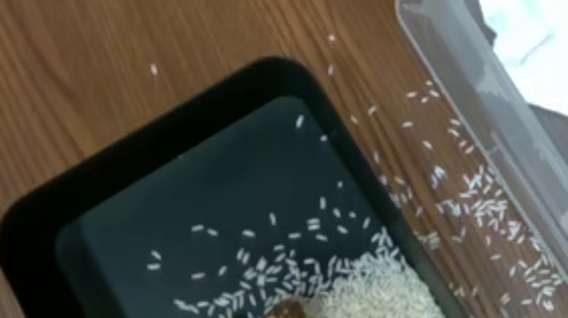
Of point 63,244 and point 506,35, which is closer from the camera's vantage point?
point 506,35

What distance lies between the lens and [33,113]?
0.434 metres

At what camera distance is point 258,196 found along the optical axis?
1.291 ft

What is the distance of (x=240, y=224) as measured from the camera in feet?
1.285

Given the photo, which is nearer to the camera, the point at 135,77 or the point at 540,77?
the point at 540,77

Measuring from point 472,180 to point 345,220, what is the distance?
78 mm

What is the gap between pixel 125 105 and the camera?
0.424 m

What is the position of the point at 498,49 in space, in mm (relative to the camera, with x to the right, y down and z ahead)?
(128, -66, 375)

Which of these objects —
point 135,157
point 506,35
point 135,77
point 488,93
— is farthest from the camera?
point 135,77

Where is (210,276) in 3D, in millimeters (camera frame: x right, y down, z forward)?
(-39, 66, 388)

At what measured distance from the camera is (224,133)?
0.406m

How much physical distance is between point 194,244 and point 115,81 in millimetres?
115

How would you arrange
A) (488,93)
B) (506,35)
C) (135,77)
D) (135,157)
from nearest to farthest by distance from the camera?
(488,93) → (506,35) → (135,157) → (135,77)

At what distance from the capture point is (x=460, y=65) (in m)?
0.383

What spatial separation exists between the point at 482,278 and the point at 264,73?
0.573ft

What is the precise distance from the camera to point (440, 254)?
37.0 centimetres

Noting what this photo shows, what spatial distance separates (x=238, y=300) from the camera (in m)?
0.382

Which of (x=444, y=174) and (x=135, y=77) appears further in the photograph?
(x=135, y=77)

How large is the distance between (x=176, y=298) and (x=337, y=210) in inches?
4.02

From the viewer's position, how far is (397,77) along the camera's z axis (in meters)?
0.398

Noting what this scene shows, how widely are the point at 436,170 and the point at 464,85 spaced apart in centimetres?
5.6

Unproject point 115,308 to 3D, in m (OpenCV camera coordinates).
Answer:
(-0.091, 0.084, 0.394)

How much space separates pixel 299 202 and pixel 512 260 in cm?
12.8
